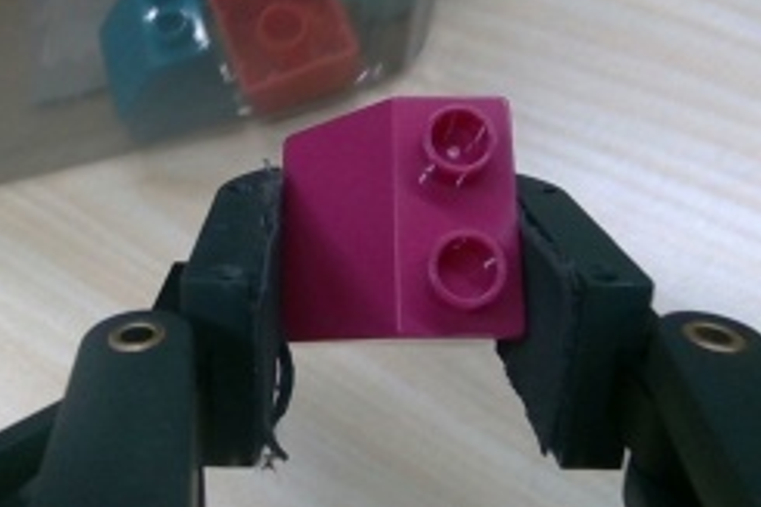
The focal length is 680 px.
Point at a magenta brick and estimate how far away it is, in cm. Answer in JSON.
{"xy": [402, 219], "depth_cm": 8.4}
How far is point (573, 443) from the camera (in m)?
0.08
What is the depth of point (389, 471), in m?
0.16
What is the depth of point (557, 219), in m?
0.09
